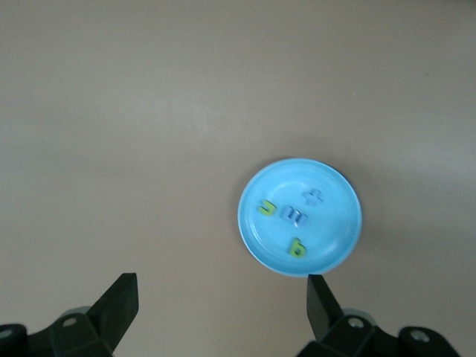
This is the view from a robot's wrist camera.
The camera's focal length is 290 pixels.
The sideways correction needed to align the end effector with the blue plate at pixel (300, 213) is 112 millimetres right.
